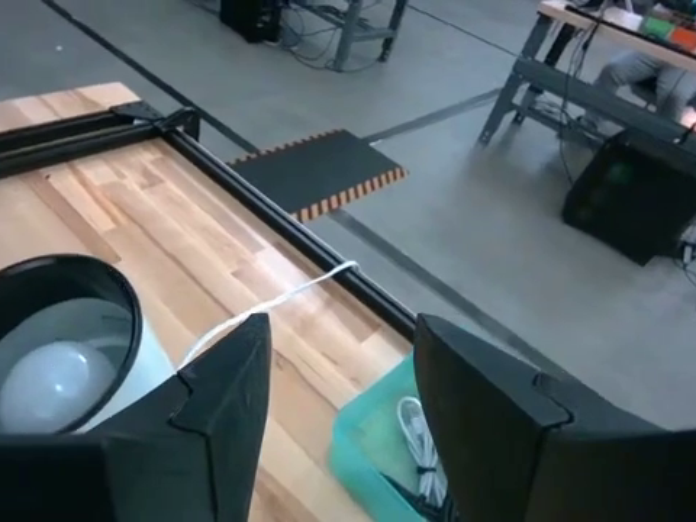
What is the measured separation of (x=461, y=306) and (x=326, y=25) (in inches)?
115.91

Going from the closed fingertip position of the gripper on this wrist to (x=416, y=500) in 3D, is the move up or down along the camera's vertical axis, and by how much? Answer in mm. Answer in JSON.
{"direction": "down", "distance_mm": 183}

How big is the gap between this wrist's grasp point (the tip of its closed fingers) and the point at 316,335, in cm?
41.1

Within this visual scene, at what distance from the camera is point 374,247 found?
6.835ft

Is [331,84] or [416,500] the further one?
[331,84]

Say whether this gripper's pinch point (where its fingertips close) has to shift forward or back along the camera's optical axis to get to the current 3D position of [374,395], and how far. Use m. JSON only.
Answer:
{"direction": "forward", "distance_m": 0.322}

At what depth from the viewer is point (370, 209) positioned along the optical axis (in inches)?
90.54

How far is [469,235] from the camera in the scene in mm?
2339

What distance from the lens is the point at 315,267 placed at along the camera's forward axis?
0.590m

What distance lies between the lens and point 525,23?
4.928 meters

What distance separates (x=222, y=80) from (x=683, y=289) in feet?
9.117

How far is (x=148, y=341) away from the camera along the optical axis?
0.233 metres

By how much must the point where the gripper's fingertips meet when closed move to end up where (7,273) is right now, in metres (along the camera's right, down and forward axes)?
(-0.185, -0.011, 0.130)

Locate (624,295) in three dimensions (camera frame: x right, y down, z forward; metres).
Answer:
(1.270, 0.158, 2.290)

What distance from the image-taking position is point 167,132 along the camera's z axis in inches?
27.55

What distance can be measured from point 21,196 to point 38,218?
0.048m

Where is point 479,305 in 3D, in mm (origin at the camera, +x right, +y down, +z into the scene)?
(530, 180, 1984)

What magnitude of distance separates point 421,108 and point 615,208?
140.8cm

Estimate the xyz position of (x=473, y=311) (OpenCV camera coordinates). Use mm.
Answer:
(497, 200, 1942)

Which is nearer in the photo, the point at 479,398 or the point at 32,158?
the point at 479,398

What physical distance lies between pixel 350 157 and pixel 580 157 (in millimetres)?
1707

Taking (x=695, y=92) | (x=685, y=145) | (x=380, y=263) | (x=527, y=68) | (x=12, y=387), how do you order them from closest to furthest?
1. (x=12, y=387)
2. (x=380, y=263)
3. (x=685, y=145)
4. (x=695, y=92)
5. (x=527, y=68)

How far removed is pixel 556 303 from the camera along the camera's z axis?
212.1 cm

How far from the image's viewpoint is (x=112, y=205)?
22.49 inches

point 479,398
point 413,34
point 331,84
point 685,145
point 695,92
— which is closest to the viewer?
point 479,398

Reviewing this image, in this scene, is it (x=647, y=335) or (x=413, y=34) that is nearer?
(x=647, y=335)

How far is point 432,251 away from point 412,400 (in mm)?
1771
